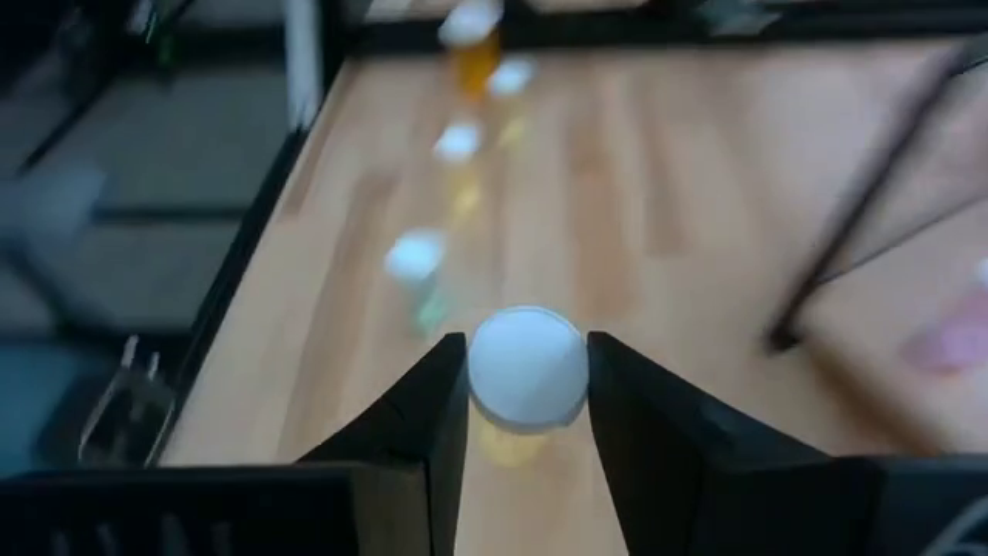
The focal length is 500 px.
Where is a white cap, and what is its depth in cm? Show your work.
Position in the image: (527, 357)
Endpoints: (527, 306), (527, 431)
Apparent size = 431 − 306 = 125 px
Actual size ≈ 2.6 cm
Distance = focal length × actual size ÷ apparent size = 500 × 2.6 ÷ 125 = 10.4 cm
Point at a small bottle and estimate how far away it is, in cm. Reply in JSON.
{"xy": [510, 79], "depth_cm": 39.0}
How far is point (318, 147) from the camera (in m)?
0.445
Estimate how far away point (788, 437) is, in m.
0.064
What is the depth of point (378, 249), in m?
0.360
